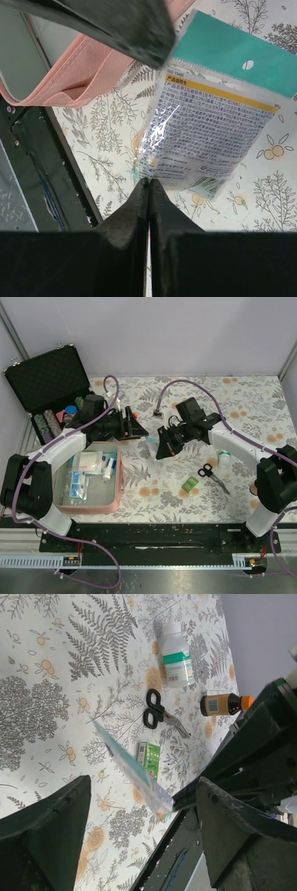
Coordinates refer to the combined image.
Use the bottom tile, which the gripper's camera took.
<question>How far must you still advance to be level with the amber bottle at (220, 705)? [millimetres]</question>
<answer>336</answer>
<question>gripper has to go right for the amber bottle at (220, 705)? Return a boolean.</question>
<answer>True</answer>
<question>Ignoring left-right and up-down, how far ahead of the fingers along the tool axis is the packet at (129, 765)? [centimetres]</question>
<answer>3</answer>
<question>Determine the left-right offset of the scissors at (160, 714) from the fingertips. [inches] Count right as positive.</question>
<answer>1</answer>
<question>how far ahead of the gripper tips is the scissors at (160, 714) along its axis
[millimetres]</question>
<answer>245</answer>
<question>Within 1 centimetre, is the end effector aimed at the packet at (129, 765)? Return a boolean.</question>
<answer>False</answer>
